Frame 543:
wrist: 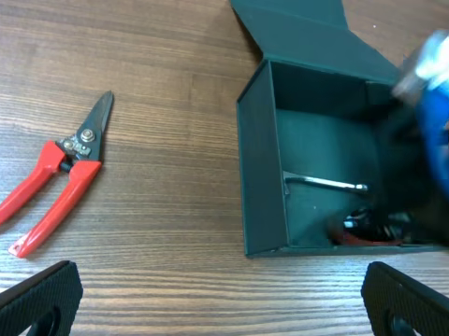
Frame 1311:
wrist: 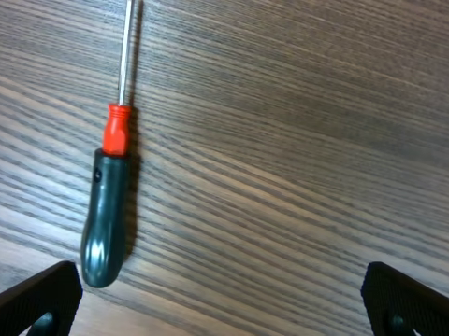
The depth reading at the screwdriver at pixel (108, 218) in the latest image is 15 cm.
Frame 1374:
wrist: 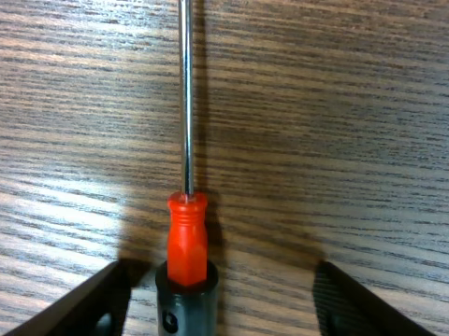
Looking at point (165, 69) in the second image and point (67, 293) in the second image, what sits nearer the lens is point (67, 293) in the second image.
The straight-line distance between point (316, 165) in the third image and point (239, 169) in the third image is 2 cm.
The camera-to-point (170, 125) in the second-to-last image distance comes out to 15 cm.
